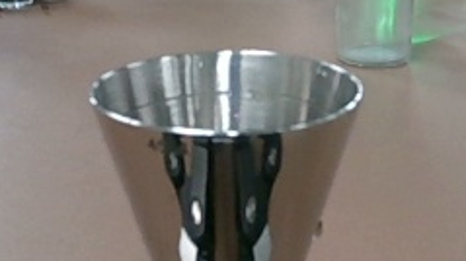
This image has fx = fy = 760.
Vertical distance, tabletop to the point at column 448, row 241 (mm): 0
